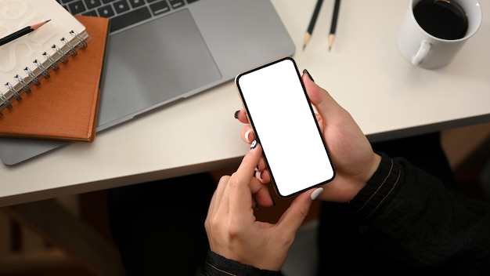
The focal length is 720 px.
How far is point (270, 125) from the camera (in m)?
0.726
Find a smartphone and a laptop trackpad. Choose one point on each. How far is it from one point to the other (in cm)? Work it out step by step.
Smartphone: pixel (285, 126), depth ≈ 72.7 cm
Laptop trackpad: pixel (154, 67), depth ≈ 77.6 cm
Gap across the image ≈ 15.3 cm
Depth gap = 77.6 - 72.7 = 4.9 cm
Distance = √(gap across the image² + depth gap²) = √(15.3² + 4.9²) = 16.1 cm
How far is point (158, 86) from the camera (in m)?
0.768
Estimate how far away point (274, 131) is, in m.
0.725
